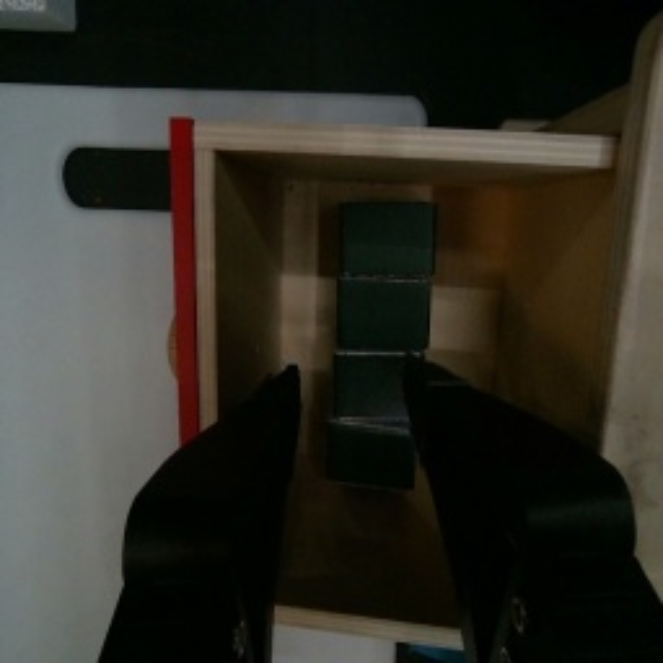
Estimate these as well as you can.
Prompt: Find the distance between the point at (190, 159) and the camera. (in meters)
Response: 0.110 metres

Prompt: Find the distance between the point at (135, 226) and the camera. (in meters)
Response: 0.209 metres

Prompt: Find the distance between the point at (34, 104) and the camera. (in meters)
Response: 0.206 metres

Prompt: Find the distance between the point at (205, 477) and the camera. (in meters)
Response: 0.079 metres

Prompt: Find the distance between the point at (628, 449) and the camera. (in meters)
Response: 0.096 metres

